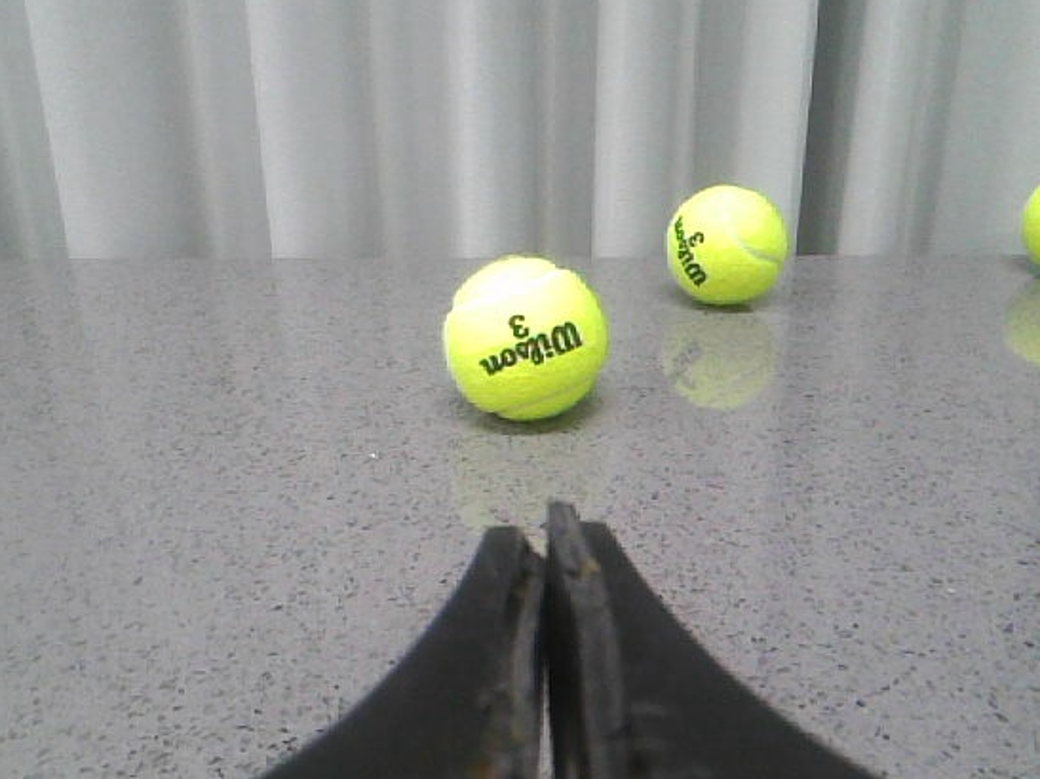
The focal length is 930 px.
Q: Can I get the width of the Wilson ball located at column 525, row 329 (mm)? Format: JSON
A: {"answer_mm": 69}
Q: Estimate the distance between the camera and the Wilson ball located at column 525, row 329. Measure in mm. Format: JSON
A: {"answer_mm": 373}
